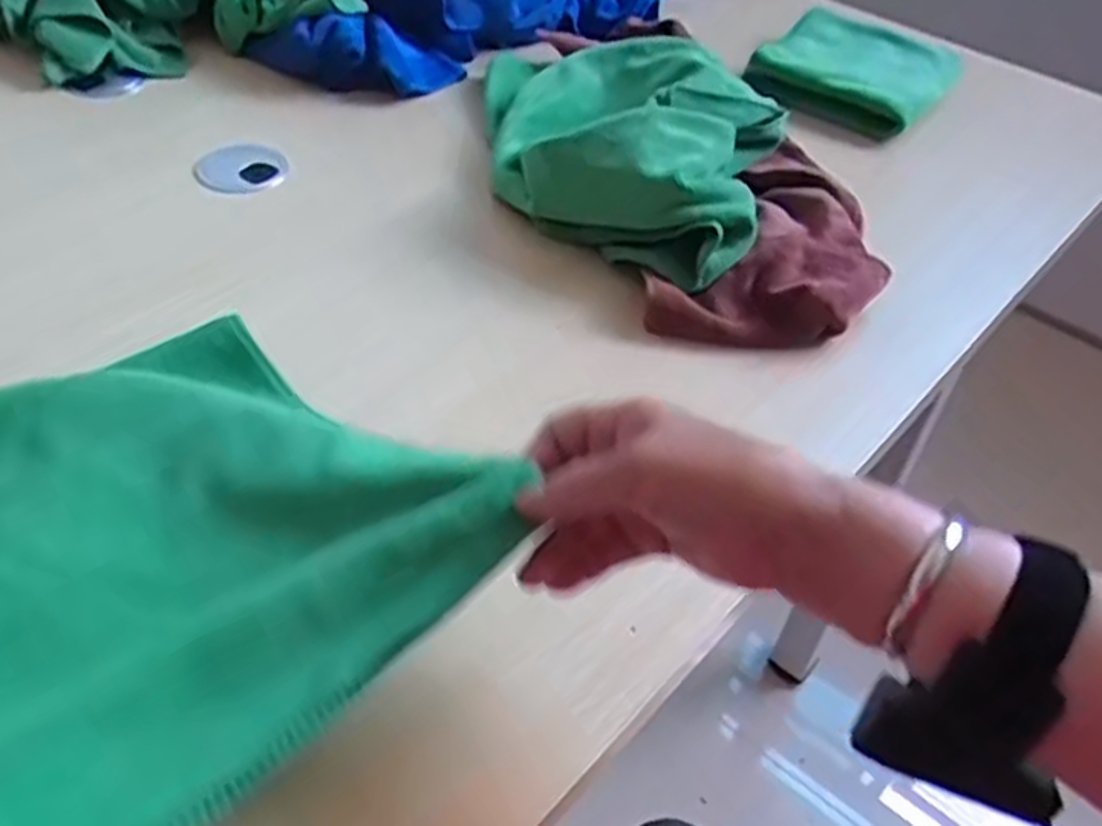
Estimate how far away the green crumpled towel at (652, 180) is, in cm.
73.3
